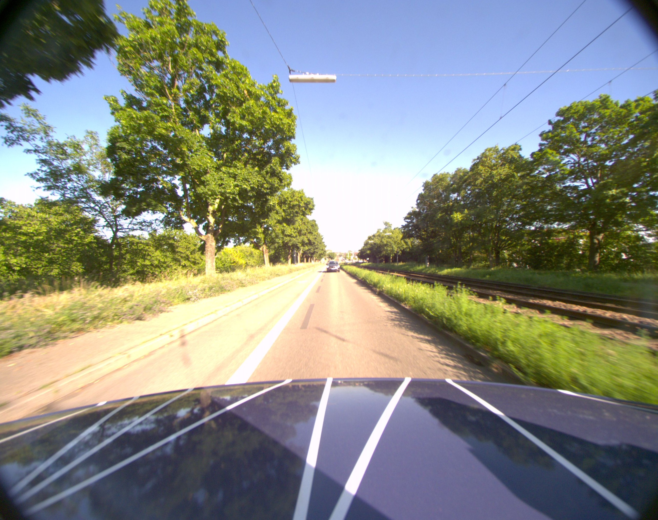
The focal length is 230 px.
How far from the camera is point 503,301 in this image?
26.5ft

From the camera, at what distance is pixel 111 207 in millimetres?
13967

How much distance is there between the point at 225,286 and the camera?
10.8 meters

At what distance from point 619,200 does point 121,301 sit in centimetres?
2337

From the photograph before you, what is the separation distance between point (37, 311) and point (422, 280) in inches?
694

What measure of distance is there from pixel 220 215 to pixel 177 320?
9054 millimetres

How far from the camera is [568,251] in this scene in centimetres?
2467

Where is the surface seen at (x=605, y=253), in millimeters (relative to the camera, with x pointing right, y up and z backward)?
(30299, 1045, -25465)

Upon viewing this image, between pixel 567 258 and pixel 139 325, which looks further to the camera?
pixel 567 258

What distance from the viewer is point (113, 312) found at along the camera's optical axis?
579cm

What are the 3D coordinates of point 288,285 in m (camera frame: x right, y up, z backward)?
(-3.04, -1.65, -16.89)

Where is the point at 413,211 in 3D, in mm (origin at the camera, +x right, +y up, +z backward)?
(15614, 9670, -43534)

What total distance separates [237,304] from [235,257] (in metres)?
57.4

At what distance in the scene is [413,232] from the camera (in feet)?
137

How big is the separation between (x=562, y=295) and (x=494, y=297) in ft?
10.7

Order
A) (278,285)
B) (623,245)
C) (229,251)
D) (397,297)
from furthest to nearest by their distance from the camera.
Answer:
(229,251), (623,245), (278,285), (397,297)

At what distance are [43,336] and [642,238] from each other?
38578 mm

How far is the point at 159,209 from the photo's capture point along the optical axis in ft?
34.6

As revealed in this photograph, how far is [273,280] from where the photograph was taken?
18889mm

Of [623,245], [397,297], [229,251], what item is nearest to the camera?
[397,297]

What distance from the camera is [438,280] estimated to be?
16151 mm

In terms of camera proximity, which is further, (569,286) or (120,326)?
(569,286)

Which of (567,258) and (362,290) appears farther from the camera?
(567,258)
